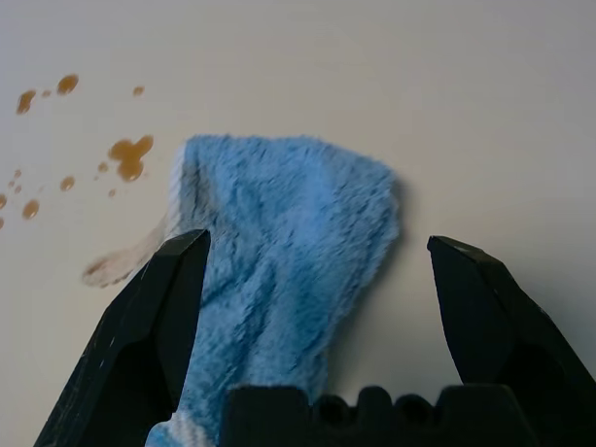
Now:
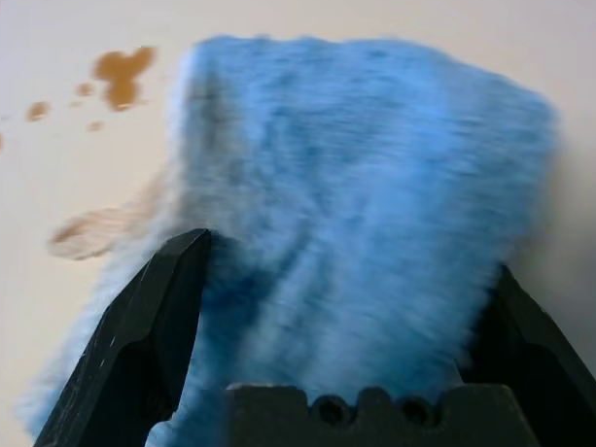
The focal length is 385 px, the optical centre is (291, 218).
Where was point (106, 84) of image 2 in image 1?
[118, 163]
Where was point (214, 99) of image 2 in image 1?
[199, 175]
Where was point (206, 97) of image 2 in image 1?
[194, 174]
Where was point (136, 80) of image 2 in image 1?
[139, 160]
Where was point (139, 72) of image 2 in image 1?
[142, 154]
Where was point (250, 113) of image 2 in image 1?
[217, 184]
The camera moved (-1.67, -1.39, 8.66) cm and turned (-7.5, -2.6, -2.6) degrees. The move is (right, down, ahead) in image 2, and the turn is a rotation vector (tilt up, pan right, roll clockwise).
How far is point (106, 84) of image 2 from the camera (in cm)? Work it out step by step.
In image 1: (118, 163)
Lens distortion: small
Corrected for the turn = (118, 163) rotated by (7.5, 2.6, 2.6) degrees = (138, 104)
Parallax in x = 138 − 106 = 32 px
Pixels from centre = 138 − 291 = -153 px
Depth = (focal length × move right − pixels from centre × move ahead) / parallax = (385 × (-1.67) − (-153) × 8.66) / 32 = (-642.95 − (-1324.98)) / 32 = 682.03 / 32 = 21.3 cm
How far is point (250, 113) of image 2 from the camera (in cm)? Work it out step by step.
In image 1: (217, 184)
Lens distortion: small
Corrected for the turn = (217, 184) rotated by (7.5, 2.6, 2.6) degrees = (236, 130)
Parallax in y = 130 − 113 = 17 px
Pixels from centre = 130 − 218 = -88 px
Depth = (focal length × move down − pixels from centre × move ahead) / parallax = (385 × (-1.39) − (-88) × 8.66) / 17 = (-535.15 − (-762.08)) / 17 = 226.93 / 17 = 13.3 cm
